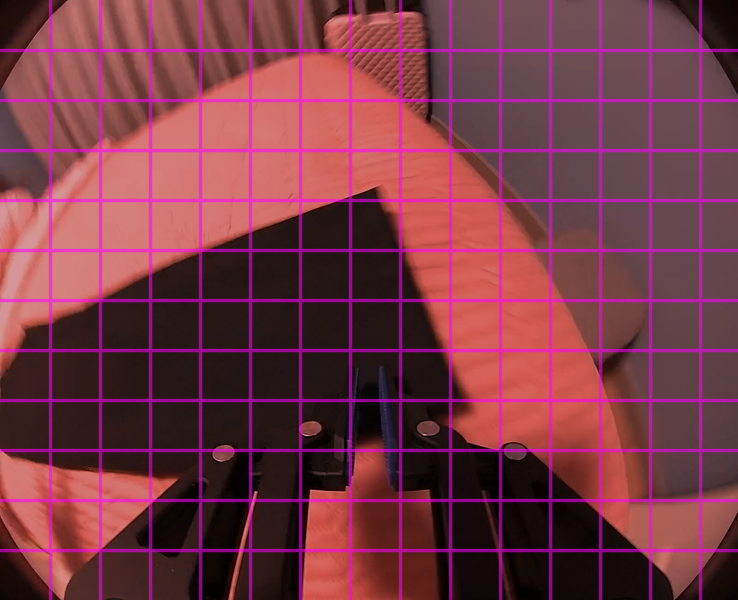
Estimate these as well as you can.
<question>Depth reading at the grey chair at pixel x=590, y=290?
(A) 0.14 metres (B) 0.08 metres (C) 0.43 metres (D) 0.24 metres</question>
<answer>C</answer>
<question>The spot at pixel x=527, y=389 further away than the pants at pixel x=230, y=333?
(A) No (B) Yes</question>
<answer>A</answer>
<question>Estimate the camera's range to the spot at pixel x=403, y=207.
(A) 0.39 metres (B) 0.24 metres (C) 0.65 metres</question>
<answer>B</answer>
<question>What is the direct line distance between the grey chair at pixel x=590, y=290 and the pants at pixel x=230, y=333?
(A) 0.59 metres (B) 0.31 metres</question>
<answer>A</answer>
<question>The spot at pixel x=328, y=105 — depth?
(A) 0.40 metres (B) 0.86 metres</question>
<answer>A</answer>
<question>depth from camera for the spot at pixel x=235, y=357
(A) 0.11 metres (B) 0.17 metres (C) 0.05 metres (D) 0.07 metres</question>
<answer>B</answer>
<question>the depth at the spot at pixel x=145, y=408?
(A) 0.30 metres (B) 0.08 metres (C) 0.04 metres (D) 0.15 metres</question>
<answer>D</answer>
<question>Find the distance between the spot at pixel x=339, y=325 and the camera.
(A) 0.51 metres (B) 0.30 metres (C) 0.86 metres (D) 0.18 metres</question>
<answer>D</answer>
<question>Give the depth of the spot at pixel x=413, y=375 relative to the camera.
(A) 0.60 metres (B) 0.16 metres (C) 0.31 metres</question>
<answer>B</answer>
